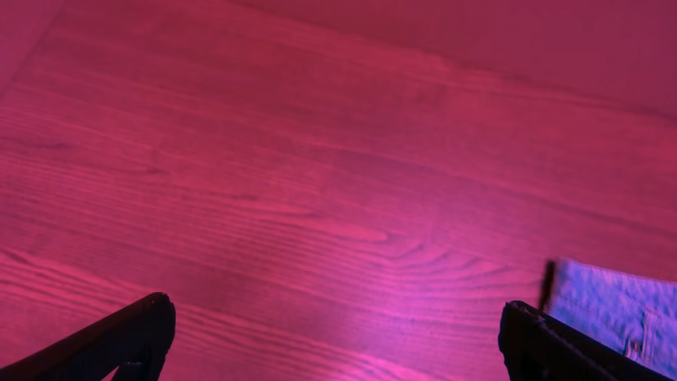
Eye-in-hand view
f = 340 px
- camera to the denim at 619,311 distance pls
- 14.1 inches
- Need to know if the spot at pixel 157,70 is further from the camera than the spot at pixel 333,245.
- Yes
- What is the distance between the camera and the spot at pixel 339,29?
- 17.9 inches
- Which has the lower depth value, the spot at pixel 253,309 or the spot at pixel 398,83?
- The spot at pixel 253,309
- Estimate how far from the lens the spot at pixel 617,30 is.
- 13.7 inches
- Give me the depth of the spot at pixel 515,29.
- 15.0 inches
